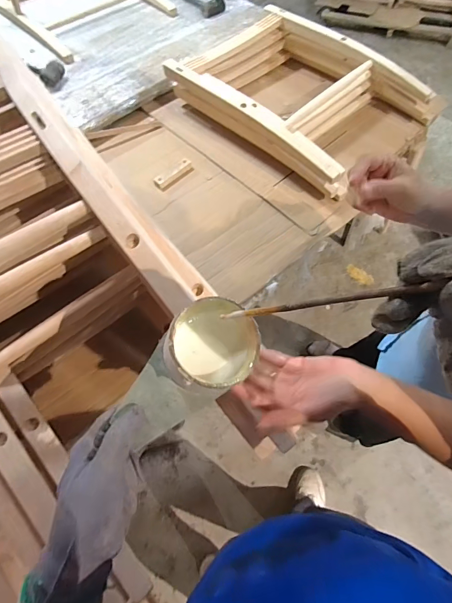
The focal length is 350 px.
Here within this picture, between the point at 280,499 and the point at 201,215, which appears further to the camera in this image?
the point at 280,499

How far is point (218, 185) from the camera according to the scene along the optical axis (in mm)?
915

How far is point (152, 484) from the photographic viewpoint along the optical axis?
4.158ft

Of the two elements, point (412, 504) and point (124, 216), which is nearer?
point (124, 216)

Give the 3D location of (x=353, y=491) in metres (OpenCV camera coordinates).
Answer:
(0.420, 0.611, 1.189)

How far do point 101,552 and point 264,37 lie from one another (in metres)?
1.305

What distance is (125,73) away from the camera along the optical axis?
1069 millimetres

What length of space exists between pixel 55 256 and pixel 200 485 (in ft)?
3.362

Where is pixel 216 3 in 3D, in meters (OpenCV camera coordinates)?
(-0.034, -1.094, 1.203)

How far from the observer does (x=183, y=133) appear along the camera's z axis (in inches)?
40.22

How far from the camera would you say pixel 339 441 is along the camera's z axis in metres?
1.262

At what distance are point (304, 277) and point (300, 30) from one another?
85.5 centimetres

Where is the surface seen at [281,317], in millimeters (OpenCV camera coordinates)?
(239, 61, 1498)

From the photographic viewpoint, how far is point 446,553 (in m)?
1.139

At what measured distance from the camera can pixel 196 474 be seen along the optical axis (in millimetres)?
1281

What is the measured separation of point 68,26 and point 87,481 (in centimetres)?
146.3

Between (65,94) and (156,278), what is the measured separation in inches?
35.64

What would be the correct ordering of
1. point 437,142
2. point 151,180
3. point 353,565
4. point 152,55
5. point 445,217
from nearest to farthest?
point 353,565, point 445,217, point 151,180, point 152,55, point 437,142

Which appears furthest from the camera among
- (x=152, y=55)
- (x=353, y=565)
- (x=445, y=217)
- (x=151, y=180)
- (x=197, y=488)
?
(x=197, y=488)

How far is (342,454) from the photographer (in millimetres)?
1258

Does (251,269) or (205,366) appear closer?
(205,366)

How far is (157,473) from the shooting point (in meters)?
1.281

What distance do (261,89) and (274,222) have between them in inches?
22.76
